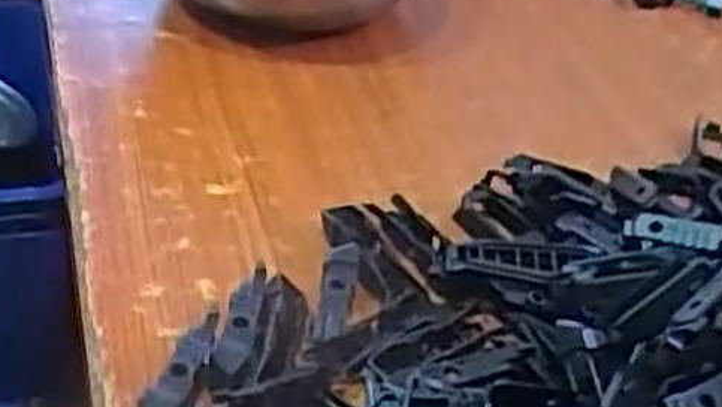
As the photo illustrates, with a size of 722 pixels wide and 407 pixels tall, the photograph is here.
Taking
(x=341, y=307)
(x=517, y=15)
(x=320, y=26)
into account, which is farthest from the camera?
(x=517, y=15)

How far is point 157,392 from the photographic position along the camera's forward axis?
371mm

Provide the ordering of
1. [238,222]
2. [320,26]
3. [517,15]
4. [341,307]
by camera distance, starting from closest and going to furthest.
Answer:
[341,307], [238,222], [320,26], [517,15]

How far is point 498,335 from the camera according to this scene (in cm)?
43.7

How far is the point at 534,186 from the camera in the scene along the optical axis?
521mm

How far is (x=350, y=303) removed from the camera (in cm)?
43.8

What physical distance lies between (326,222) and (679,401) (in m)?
0.184

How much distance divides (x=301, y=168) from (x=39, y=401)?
2.209 ft

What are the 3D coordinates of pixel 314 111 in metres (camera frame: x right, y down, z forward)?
(-0.026, -0.050, 0.572)

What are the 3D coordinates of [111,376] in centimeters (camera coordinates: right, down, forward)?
(-9.9, 6.9, 39.9)

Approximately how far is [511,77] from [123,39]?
9.05 inches

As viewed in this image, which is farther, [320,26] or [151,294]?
[320,26]

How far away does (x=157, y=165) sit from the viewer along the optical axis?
0.515m

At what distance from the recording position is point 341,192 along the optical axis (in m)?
0.513

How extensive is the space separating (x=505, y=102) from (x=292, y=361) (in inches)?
10.02

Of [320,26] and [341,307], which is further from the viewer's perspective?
[320,26]

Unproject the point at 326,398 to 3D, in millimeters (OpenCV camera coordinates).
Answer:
(-13, 75, 392)

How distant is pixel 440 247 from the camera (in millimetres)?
482

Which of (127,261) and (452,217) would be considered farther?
(452,217)

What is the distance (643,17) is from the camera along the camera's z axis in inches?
28.82

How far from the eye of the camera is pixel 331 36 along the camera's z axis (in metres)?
0.637

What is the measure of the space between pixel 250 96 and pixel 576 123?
0.607ft
